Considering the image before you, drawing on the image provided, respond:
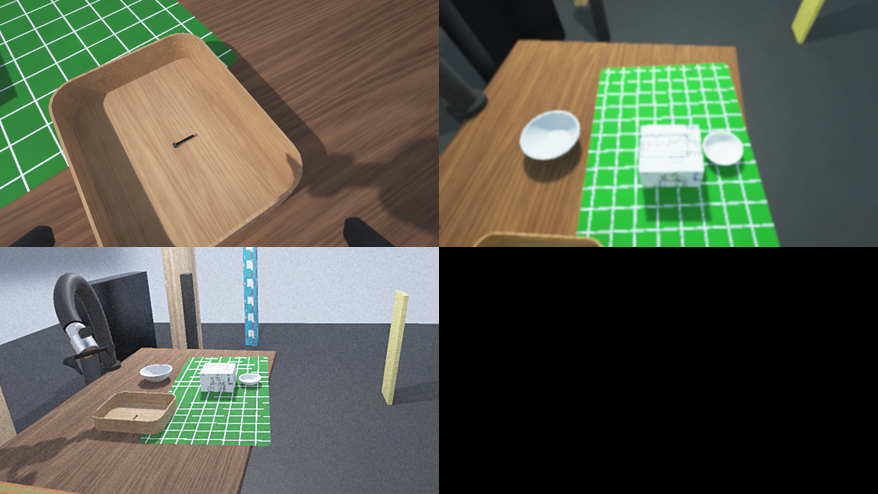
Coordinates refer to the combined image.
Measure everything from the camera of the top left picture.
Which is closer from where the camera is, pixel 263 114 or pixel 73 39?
pixel 263 114

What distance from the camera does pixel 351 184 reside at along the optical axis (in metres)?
0.25

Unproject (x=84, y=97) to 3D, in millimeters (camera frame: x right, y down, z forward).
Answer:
(-153, -29, 295)

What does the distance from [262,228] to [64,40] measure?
0.35 metres

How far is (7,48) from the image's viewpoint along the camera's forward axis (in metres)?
0.35

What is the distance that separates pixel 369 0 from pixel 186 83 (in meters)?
0.30

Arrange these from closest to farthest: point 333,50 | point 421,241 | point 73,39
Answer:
point 421,241 < point 333,50 < point 73,39

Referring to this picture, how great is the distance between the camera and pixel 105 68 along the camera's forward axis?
283mm

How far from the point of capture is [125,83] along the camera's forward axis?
0.31m

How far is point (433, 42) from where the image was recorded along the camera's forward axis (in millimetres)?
339

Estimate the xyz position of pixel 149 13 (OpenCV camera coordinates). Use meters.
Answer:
(-0.103, -0.160, 0.382)

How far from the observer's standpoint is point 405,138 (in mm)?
274

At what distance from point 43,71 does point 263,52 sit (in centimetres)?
28.3

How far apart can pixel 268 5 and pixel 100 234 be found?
358mm

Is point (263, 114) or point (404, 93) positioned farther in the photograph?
point (404, 93)

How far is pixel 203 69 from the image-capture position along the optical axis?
32.3 centimetres

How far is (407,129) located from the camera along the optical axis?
27.9 centimetres
